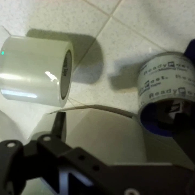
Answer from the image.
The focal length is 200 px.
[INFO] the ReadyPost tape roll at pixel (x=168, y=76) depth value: 159 mm.
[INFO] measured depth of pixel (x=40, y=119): 261 mm.
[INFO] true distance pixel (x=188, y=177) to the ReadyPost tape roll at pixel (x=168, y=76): 87 mm.
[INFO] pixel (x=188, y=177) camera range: 90 mm.
